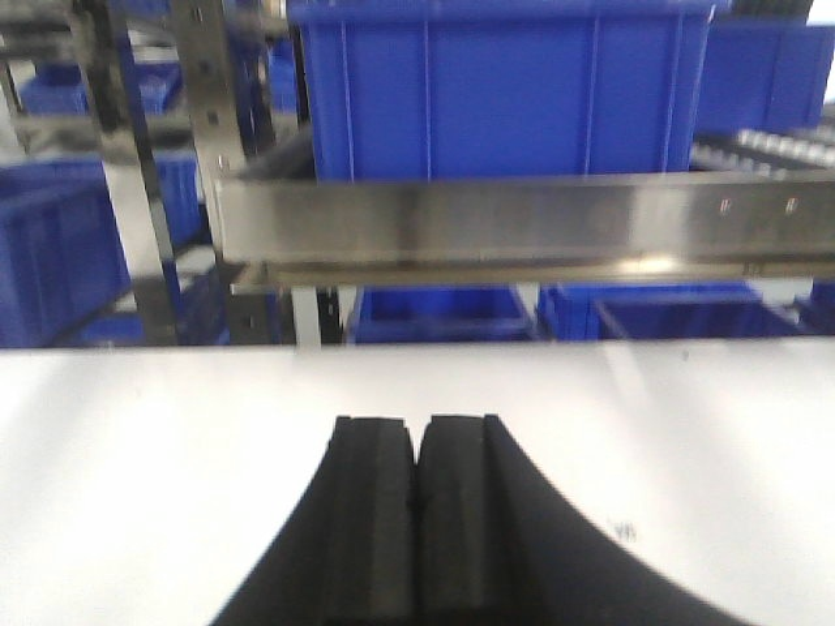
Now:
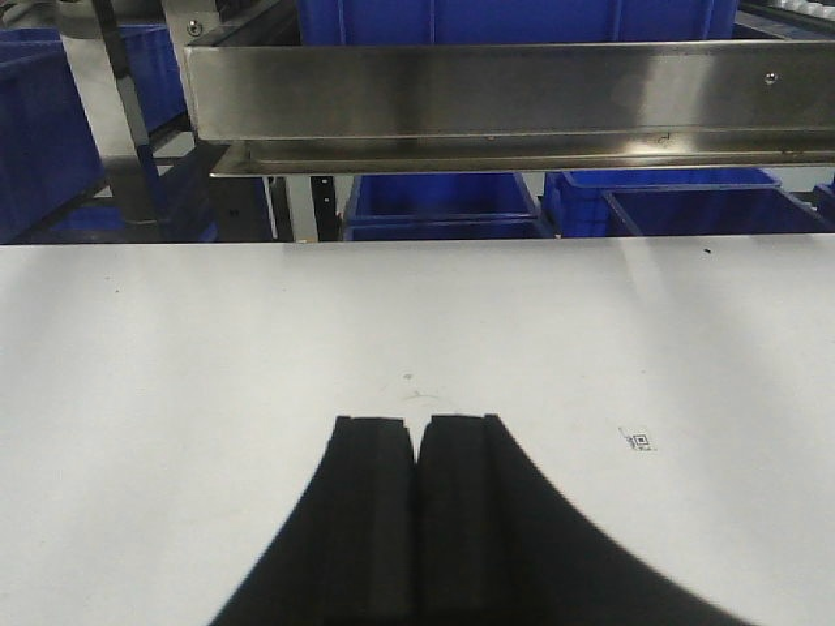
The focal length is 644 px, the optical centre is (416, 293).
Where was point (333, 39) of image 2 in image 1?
[343, 173]
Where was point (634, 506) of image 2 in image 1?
hidden
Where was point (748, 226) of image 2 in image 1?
[734, 331]
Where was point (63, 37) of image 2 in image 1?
[105, 165]
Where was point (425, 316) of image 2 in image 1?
[426, 415]
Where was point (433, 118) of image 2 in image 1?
[431, 237]
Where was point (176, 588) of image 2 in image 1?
out of view
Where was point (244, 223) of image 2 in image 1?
[255, 329]
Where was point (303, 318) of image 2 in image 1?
[312, 418]
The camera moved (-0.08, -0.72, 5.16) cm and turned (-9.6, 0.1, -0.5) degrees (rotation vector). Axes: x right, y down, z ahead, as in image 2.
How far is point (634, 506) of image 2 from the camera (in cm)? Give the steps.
In image 1: hidden, so can't triangulate
Depth: about 37.8 cm
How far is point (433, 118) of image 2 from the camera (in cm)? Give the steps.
In image 1: (431, 237)
Lens distortion: small
With the camera's turn undone = (431, 237) rotated by (9.6, -0.1, 0.5) degrees = (431, 126)
Parallax in y = 126 - 118 = 8 px, too small to triangulate
Depth: about 50.6 cm
